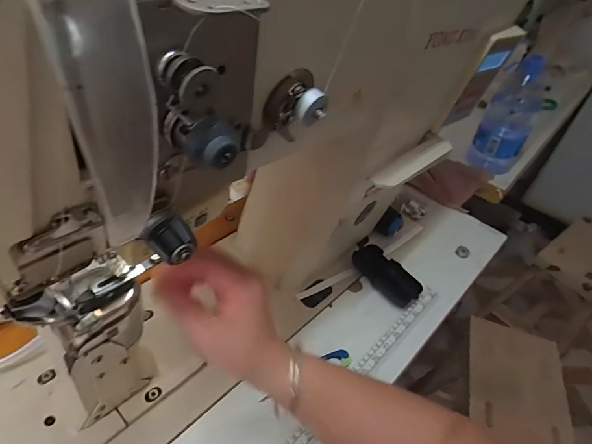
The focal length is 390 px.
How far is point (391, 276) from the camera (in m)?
0.577
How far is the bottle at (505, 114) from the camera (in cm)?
86.0
